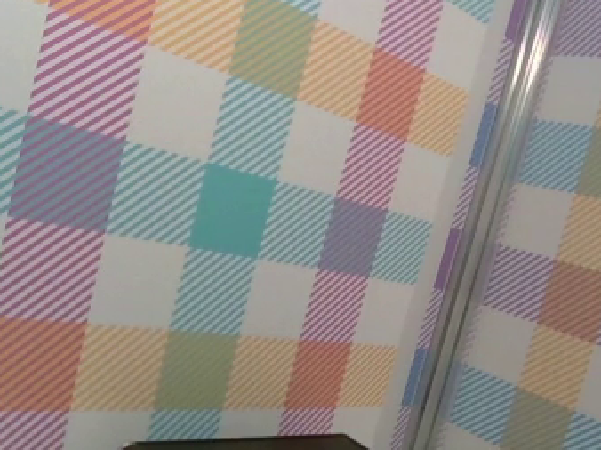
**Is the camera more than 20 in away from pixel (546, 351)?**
yes

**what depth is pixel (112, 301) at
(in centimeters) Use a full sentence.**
The z-distance from the camera to pixel (112, 301) is 68.1 cm.

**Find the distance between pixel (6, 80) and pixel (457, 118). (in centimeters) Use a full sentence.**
Taking depth into account, pixel (6, 80) and pixel (457, 118) are 56.0 cm apart.

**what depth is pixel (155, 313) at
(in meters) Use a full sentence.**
Pixel (155, 313) has a depth from the camera of 0.710 m.

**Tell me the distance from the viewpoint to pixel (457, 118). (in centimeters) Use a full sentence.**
Along the camera's viewing axis, pixel (457, 118) is 93.3 cm out.

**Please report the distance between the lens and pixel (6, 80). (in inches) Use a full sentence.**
The distance from the camera to pixel (6, 80) is 23.5 in.

